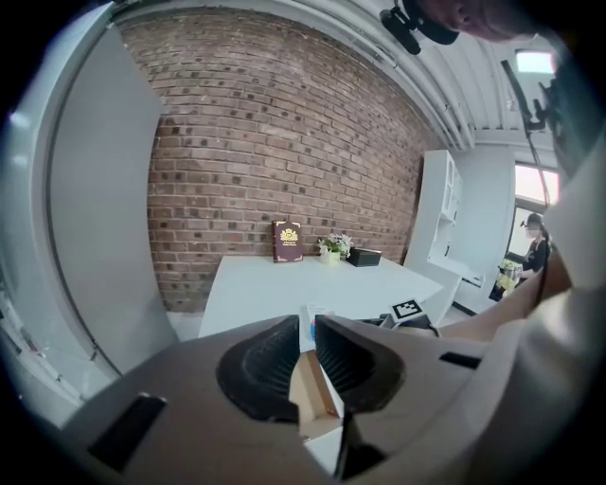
Looking at this photo, is the spot at pixel 337,142 farther from the camera than the spot at pixel 383,235? Write 1 for yes and 0 for no. Answer: 0
What depth would a depth sensor at the camera report for the spot at pixel 259,165? No need to be exact. Say it as you would aloud. Answer: Sixty-seven centimetres
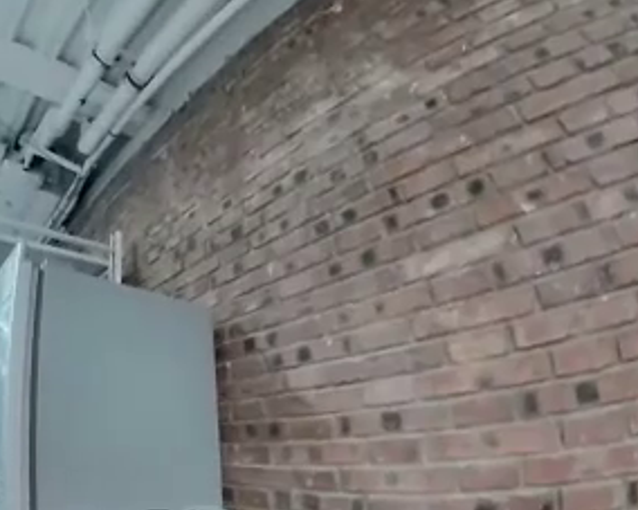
Looking at this photo, is the spot at pixel 50,466 farther from the camera than the spot at pixel 362,356? Write 1 for yes and 0 for no. Answer: 0
What depth would a depth sensor at the camera report for the spot at pixel 14,169? No need to be exact. Say it as you would aloud. Answer: One hundred thirty-nine centimetres
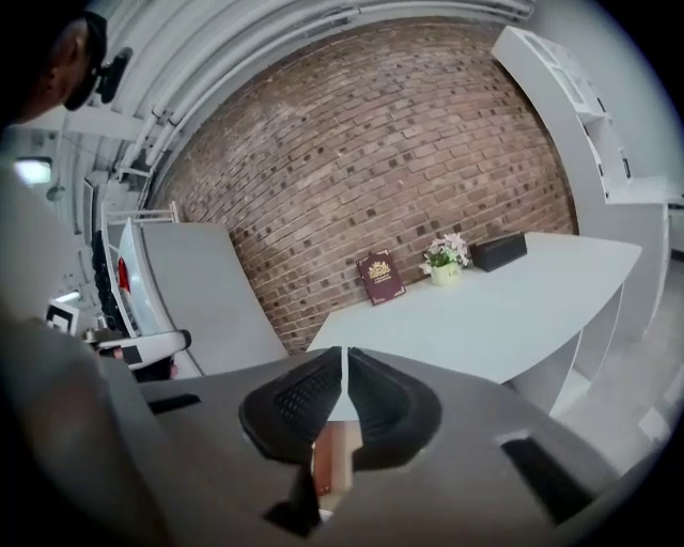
Looking at this photo, is the spot at pixel 257,194 farther from the camera than the spot at pixel 465,176? Write 1 for yes and 0 for no. Answer: 1
What depth would a depth sensor at the camera report for the spot at pixel 306,158? No need to be exact. Say it as you would aloud. Answer: Seventy-four centimetres
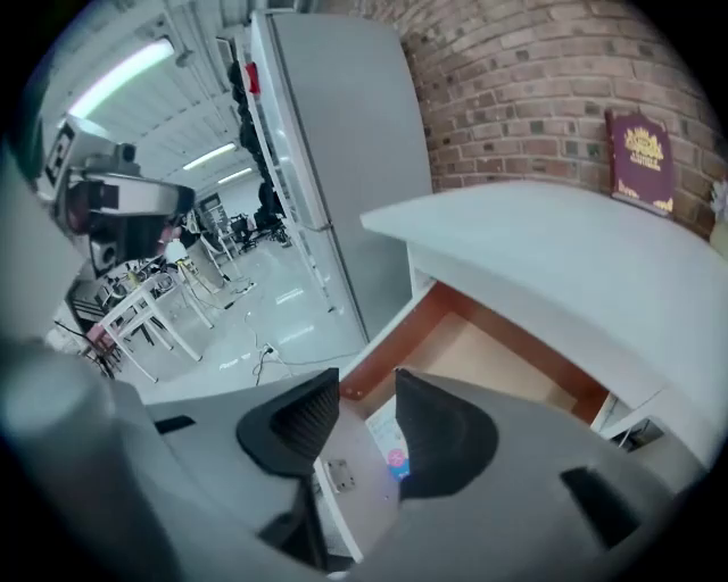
Looking at this photo, is the spot at pixel 356,213 farther from the camera than the spot at pixel 231,331? Write 1 for yes and 0 for no. Answer: 0
What depth would a depth sensor at the camera report for the spot at pixel 485,330? No need to be exact. Say it as you would aloud. Answer: Twenty-six centimetres
